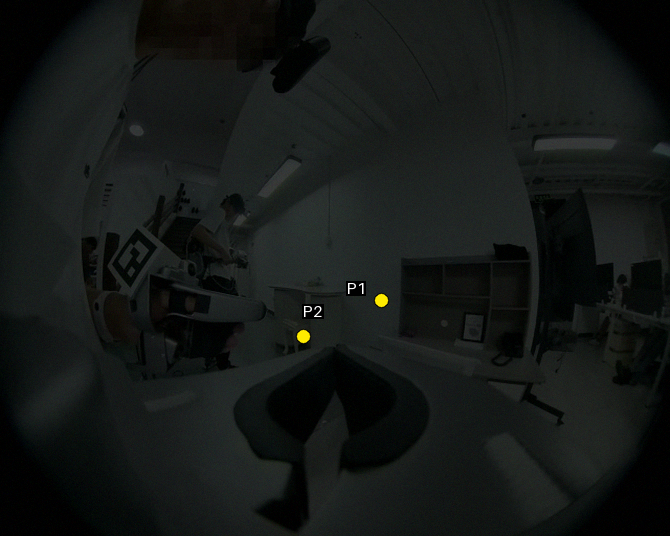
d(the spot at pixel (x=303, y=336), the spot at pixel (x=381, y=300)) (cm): 110
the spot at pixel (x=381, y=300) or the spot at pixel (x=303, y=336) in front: spot at pixel (x=381, y=300)
